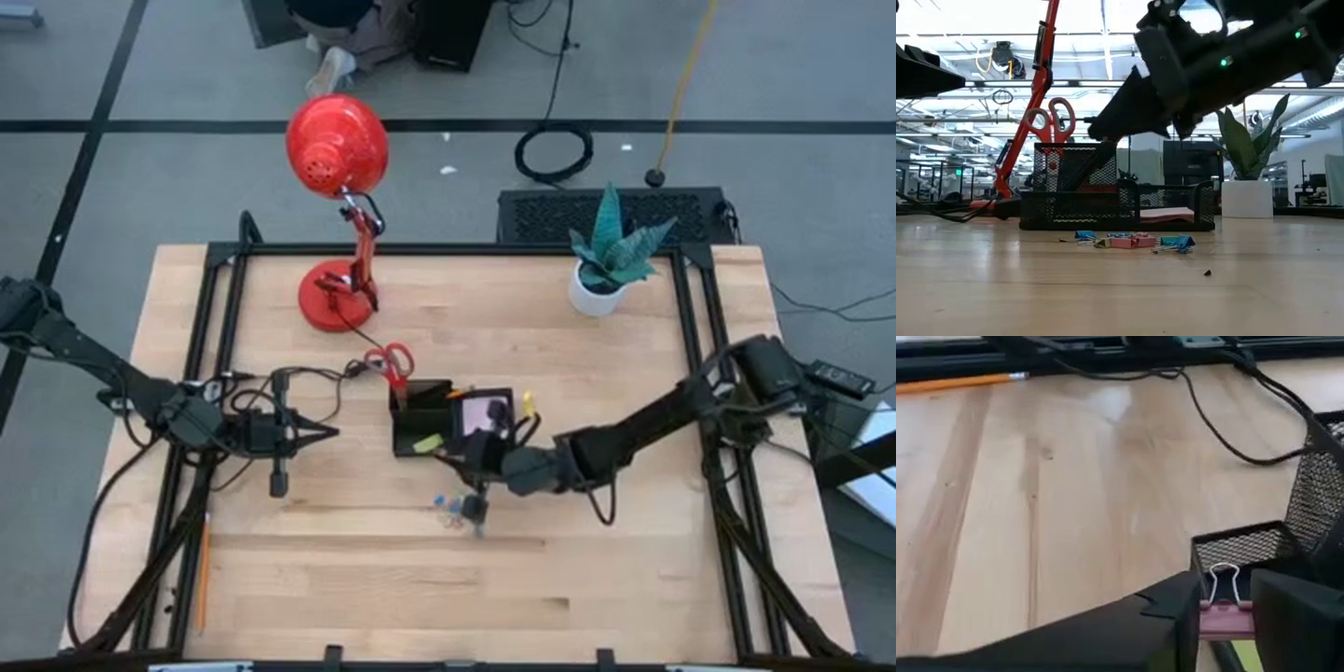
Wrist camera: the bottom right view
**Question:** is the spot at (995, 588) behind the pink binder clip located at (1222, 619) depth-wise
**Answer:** Yes.

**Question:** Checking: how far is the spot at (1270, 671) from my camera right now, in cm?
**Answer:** Looks like 8.2 centimeters.

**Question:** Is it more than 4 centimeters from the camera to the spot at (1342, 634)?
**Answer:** Yes.

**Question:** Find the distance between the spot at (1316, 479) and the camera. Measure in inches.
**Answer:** It's roughly 6.8 inches from the lens.

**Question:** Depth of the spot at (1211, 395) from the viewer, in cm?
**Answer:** Maybe 40.8 centimeters.

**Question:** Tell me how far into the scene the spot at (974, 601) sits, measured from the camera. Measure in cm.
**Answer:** The depth is 23.2 centimeters.

